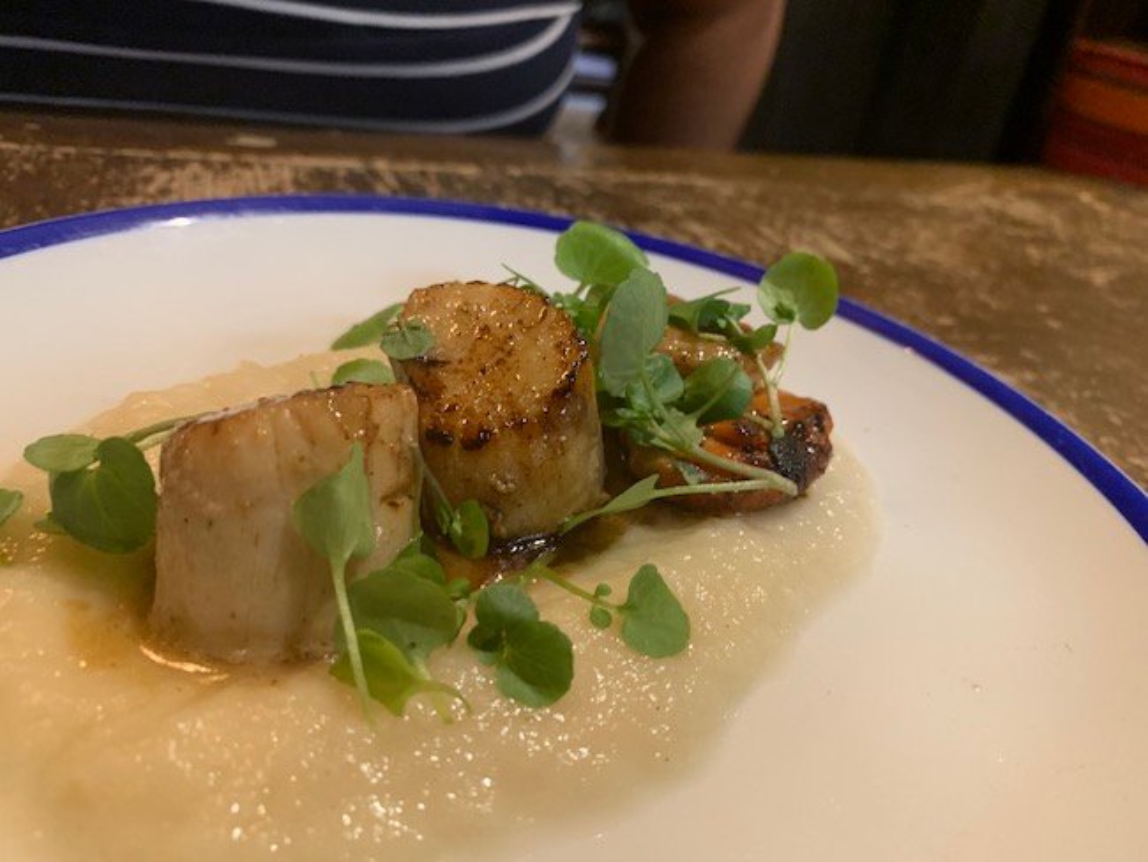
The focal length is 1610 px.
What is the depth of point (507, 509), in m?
0.229
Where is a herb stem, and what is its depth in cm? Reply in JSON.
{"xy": [350, 638], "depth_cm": 19.7}
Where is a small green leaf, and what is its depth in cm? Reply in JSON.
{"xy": [389, 673], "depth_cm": 20.0}
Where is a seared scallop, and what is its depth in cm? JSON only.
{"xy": [253, 529], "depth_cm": 20.1}
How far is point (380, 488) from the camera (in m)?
0.209
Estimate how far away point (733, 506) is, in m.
0.248
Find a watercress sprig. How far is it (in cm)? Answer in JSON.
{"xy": [341, 543], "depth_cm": 19.8}
